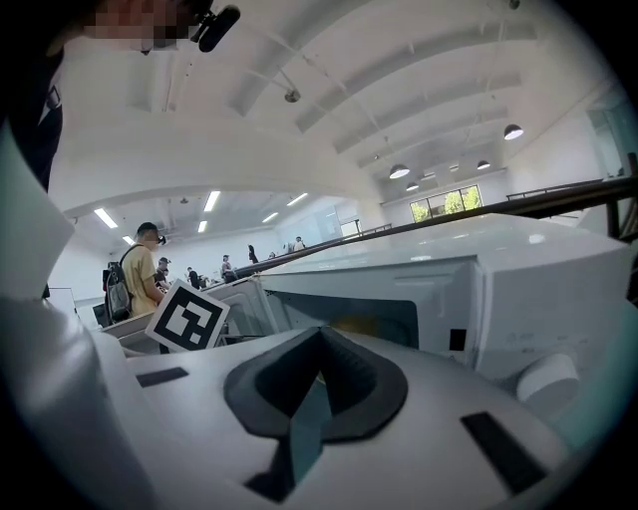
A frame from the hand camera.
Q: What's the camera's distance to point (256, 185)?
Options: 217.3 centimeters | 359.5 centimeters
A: 217.3 centimeters
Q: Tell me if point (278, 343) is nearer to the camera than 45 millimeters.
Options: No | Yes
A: No
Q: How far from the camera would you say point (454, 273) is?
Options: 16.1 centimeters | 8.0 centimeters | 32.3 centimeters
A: 8.0 centimeters
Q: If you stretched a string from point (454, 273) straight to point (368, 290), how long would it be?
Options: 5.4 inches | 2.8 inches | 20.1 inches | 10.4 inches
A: 2.8 inches
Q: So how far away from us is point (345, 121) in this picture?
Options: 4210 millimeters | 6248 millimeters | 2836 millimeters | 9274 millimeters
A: 2836 millimeters
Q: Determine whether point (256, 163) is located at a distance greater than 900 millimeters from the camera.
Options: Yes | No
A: Yes
